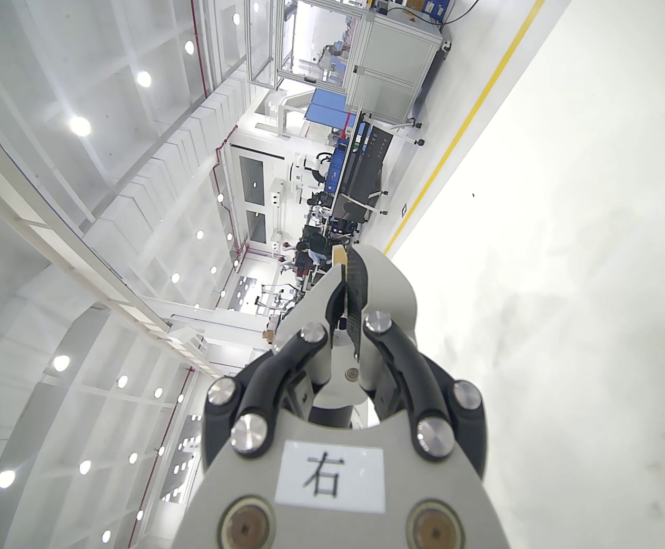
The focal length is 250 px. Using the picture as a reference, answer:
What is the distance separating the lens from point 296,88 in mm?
5079

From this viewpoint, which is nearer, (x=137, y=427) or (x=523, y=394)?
(x=523, y=394)

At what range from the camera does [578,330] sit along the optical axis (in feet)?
0.57

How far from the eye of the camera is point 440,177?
1.91 meters

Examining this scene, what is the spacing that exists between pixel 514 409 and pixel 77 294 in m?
4.29

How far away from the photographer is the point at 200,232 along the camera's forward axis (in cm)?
534.1

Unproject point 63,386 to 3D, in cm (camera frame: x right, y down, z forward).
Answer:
(-342.4, 144.7, 297.0)

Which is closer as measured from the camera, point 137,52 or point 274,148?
point 137,52

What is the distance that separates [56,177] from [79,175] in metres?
0.42

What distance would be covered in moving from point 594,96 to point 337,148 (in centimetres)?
288.7

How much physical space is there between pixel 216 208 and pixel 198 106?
2.00 meters

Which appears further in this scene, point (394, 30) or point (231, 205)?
point (231, 205)

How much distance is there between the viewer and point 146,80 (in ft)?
11.26

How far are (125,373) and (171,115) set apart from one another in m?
4.50

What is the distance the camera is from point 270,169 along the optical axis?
5547 millimetres

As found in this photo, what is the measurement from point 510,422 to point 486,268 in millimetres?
148

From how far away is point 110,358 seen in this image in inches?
147.82

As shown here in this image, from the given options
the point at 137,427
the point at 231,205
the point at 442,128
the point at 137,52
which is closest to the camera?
the point at 442,128

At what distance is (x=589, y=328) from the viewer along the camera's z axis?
0.17 meters

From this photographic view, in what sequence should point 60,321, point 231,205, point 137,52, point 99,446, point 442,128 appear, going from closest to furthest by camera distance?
point 442,128 → point 60,321 → point 137,52 → point 99,446 → point 231,205

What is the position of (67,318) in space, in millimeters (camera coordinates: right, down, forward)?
(-3227, 543, 2855)

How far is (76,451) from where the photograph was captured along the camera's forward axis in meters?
3.29

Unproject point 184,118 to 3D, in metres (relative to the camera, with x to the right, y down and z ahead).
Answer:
(-2.619, -2.761, 4.185)
